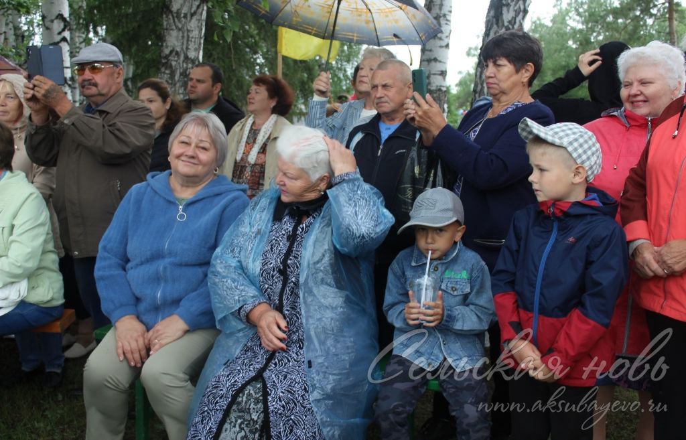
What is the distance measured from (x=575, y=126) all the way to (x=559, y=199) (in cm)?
34

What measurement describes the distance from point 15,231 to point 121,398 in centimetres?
138

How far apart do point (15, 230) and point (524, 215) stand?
302 centimetres

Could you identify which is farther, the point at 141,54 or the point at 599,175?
the point at 141,54

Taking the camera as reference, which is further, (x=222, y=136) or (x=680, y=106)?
(x=222, y=136)

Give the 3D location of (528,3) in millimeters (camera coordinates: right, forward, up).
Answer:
(1623, 5613, 1889)

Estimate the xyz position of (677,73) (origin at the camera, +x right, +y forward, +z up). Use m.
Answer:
(1.65, 3.17, 0.72)

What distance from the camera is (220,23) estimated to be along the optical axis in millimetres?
6418

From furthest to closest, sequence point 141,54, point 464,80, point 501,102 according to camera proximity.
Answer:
point 464,80
point 141,54
point 501,102

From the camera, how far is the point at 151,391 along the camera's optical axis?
317 centimetres

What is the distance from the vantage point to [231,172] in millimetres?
5668

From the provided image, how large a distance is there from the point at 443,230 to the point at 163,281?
4.96 ft

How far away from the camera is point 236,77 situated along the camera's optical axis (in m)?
12.2

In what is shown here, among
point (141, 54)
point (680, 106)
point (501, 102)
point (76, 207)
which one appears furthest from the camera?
point (141, 54)

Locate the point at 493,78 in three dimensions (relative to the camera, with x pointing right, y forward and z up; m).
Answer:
(0.82, 3.50, 0.77)

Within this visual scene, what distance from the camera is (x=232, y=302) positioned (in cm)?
316

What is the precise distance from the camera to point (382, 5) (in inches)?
205

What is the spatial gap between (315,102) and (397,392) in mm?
2639

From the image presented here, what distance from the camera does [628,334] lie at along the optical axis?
10.3ft

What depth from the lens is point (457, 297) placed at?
320 centimetres

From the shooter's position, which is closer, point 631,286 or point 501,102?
point 631,286

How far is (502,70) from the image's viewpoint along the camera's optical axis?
11.4ft

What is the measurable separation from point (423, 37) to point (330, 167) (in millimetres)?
2447
